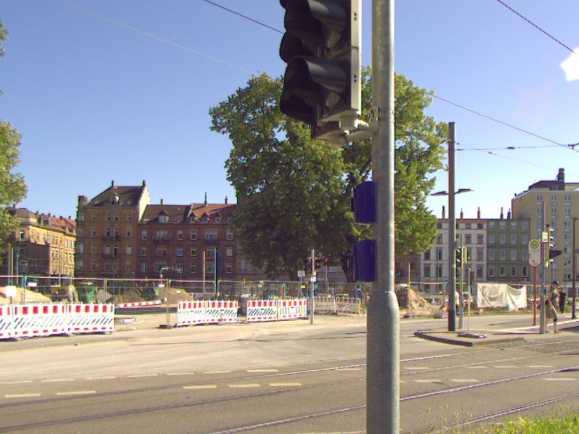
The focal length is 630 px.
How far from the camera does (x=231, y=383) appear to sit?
9.40 metres

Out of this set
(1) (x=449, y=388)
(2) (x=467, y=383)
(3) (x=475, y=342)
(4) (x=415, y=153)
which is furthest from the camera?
(4) (x=415, y=153)

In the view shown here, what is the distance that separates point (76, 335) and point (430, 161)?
48500 millimetres

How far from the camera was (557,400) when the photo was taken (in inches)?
321

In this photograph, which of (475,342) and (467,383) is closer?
(467,383)

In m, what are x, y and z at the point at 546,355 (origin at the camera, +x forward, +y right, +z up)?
(13.71, 5.72, -2.95)

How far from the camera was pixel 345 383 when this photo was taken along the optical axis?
31.3ft

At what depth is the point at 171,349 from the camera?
48.5 ft

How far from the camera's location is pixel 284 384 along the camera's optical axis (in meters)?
9.51

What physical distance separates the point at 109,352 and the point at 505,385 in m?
8.76

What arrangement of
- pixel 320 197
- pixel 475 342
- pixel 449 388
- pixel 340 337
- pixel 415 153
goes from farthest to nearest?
1. pixel 415 153
2. pixel 320 197
3. pixel 340 337
4. pixel 475 342
5. pixel 449 388

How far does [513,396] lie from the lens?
27.8ft

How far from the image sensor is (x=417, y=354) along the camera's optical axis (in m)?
13.8

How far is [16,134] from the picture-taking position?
1727 inches

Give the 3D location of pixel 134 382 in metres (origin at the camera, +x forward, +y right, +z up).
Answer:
(9.46, -2.38, -2.44)

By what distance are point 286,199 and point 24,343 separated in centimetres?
3385

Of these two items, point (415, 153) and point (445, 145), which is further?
point (415, 153)

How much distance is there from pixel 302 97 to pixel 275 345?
13.2 metres

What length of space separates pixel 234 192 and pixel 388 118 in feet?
175

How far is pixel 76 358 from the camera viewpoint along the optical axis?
12752 millimetres

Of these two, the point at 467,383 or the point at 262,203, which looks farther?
the point at 262,203

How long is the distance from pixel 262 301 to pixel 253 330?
31.0ft

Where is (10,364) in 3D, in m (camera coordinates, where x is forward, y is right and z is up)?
(12.12, -5.47, -2.77)
